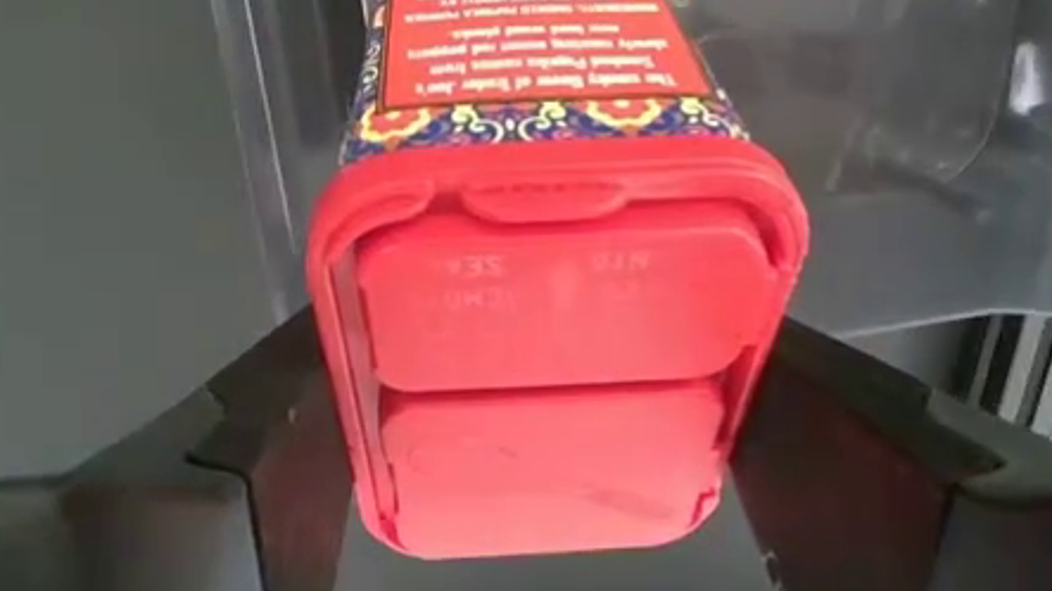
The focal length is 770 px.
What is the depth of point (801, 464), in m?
0.08
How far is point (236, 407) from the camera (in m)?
0.07
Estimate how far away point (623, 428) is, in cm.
8.7
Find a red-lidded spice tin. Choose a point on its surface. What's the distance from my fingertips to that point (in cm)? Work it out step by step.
Where the fingertips would meet: at (541, 322), depth ≈ 10.9 cm
Red-lidded spice tin: at (559, 245), depth ≈ 7.1 cm
Forward = object depth - fingertip depth = 7.1 - 10.9 = -3.8 cm
Right of the fingertips ≈ -0.2 cm
Down from the fingertips ≈ -1.3 cm
Straight-line distance = √(forward² + right² + down²) = √((-3.8)² + (-0.2)² + (-1.3)²) = 4.0 cm
